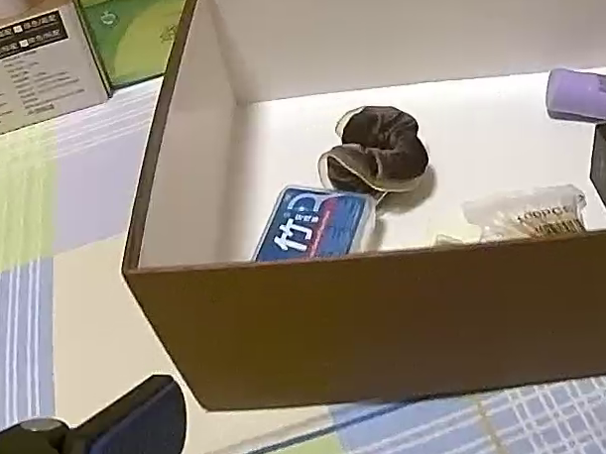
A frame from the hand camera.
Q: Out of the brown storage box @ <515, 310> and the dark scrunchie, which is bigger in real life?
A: the brown storage box
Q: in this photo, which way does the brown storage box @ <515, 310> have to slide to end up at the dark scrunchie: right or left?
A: left
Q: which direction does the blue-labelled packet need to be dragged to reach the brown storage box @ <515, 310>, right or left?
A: right
